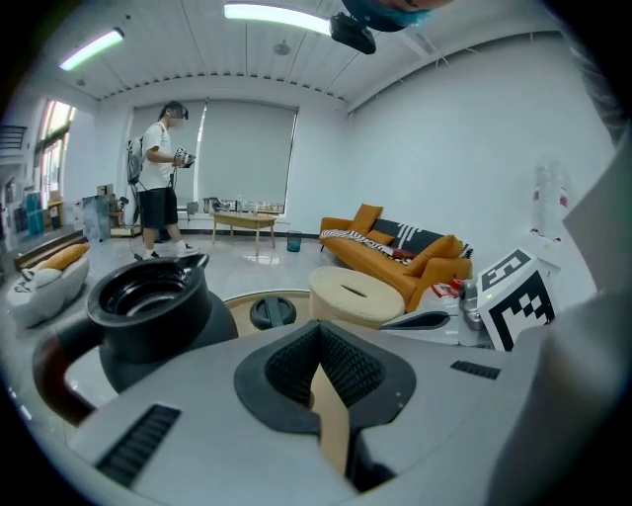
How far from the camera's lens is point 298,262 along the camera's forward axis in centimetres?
183.0

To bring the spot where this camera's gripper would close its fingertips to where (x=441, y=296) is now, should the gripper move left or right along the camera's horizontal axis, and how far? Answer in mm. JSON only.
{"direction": "right", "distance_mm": 488}

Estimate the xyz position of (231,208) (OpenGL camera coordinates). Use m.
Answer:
(-1.622, 0.800, -2.565)

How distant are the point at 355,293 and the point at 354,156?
292.2 centimetres

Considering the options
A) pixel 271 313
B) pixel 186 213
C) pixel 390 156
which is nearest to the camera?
pixel 271 313

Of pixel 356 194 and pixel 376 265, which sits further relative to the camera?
pixel 356 194

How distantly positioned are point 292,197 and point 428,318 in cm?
289.4

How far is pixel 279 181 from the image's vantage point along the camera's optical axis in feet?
8.847

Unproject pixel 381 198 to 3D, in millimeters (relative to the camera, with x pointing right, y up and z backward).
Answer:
(910, 727, -1932)

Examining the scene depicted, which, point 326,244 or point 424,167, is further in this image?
point 326,244

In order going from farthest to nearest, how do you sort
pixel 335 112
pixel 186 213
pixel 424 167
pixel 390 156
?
pixel 335 112 → pixel 186 213 → pixel 390 156 → pixel 424 167

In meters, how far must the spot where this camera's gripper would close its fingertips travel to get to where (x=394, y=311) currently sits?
0.211

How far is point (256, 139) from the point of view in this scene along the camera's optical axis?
2.277 m

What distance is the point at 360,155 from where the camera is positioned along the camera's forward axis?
230.7 cm

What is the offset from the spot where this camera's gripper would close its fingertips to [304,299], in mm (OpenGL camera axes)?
(-45, -99, -330)

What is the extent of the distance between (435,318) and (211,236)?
115.45 inches

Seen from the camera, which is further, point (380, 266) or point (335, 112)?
point (335, 112)

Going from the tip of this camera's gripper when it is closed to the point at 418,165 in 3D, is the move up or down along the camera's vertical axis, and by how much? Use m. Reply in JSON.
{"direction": "up", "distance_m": 1.006}

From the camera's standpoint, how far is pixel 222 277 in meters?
1.223

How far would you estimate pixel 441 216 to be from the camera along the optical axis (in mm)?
1167

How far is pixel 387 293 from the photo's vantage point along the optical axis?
31.6cm

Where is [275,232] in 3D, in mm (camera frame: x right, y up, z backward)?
(-814, 337, -2842)

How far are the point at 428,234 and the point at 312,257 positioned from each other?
1.427 meters

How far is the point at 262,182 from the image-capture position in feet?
8.520

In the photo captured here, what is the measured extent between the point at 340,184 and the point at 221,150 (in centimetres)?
238.7

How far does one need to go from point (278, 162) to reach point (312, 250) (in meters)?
1.813

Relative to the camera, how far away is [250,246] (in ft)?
6.929
